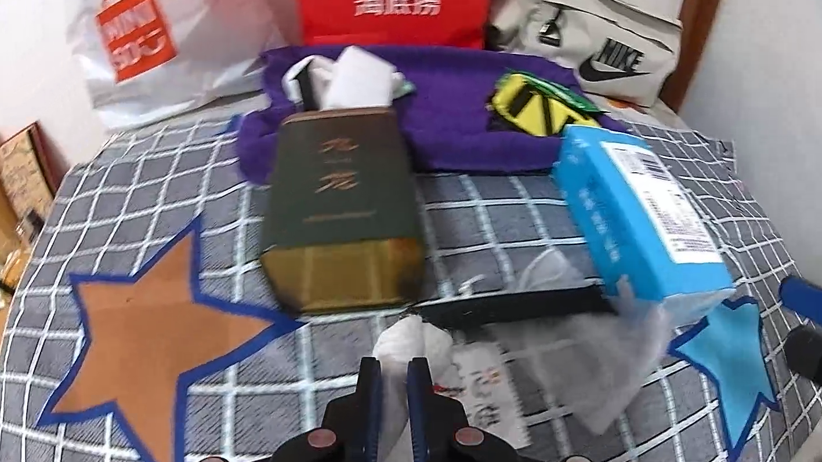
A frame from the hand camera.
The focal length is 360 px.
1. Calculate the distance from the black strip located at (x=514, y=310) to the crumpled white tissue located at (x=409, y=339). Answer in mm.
91
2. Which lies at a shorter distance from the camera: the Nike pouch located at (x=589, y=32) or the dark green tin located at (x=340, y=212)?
dark green tin
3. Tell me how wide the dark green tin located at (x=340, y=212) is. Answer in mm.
75
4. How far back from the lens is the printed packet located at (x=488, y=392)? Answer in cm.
17.6
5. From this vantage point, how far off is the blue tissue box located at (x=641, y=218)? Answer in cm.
17.9
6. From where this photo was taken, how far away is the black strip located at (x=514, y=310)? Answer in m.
0.197
